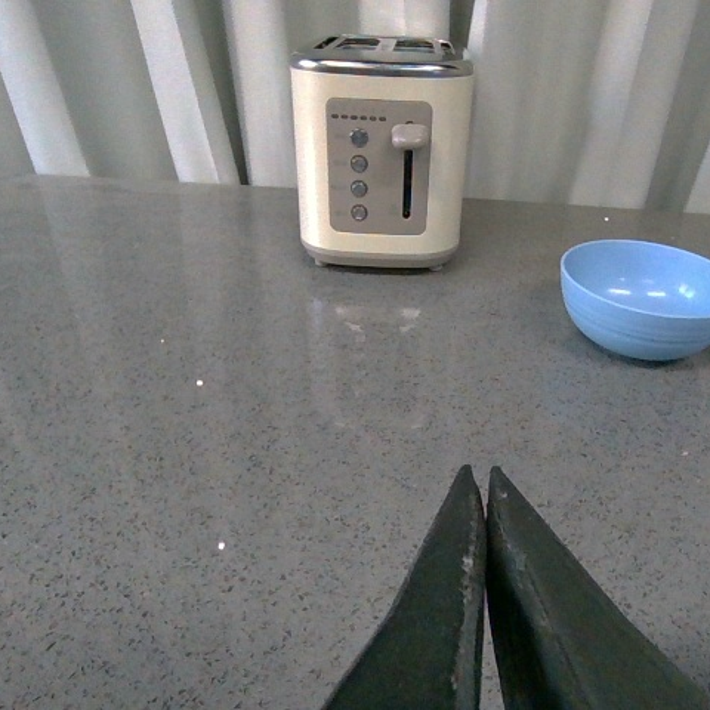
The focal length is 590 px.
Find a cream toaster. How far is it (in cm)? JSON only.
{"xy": [379, 102], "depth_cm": 46.0}
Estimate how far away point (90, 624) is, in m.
0.244
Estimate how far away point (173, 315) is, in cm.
47.3
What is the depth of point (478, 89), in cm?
68.6
